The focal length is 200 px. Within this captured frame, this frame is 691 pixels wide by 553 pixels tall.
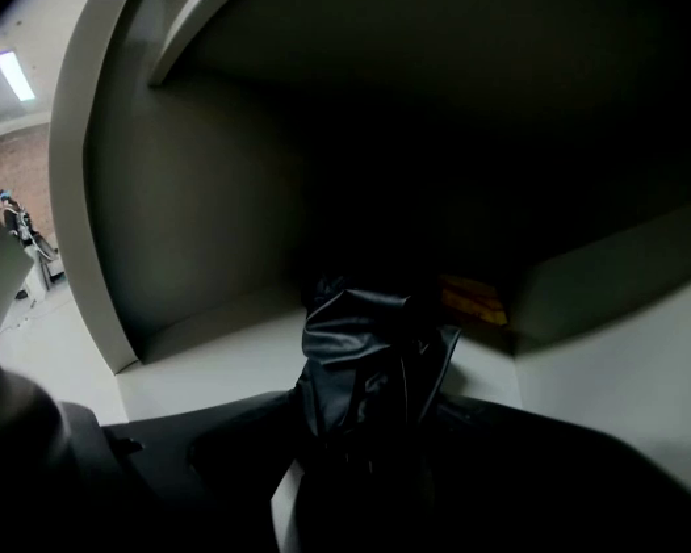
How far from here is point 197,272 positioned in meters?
0.158

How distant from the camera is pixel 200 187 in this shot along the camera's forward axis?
0.137m

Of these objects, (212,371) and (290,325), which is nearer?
(212,371)

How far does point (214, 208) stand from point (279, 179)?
73mm

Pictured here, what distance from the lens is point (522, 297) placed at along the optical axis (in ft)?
0.665

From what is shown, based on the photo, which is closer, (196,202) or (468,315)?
(196,202)

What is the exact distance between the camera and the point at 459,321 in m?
0.232

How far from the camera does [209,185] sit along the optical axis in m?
0.142

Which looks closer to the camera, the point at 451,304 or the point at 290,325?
the point at 290,325

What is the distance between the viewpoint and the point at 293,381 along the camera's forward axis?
0.411 ft

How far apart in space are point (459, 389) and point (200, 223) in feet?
0.841

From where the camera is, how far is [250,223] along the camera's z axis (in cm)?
18.8

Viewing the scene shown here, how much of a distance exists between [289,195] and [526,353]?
0.303 m

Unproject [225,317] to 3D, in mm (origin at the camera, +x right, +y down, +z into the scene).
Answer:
(-114, 37, 172)

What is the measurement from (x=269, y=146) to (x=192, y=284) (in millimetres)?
146

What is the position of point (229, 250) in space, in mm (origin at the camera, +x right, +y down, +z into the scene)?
(-111, -26, 179)

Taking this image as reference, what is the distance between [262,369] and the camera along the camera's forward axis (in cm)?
13.0
